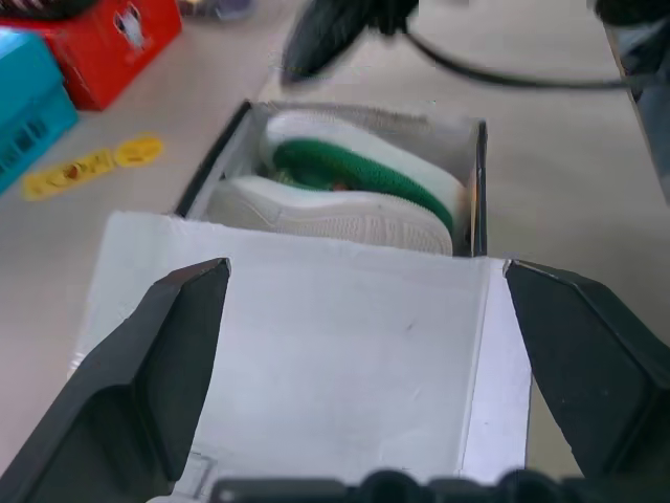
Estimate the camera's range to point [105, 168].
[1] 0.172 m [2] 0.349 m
[2] 0.349 m
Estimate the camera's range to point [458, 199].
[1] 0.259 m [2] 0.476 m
[1] 0.259 m
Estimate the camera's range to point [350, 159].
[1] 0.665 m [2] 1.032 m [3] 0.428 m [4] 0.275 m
[4] 0.275 m
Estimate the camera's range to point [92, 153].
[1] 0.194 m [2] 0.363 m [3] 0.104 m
[2] 0.363 m
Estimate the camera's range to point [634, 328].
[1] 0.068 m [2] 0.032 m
[1] 0.068 m
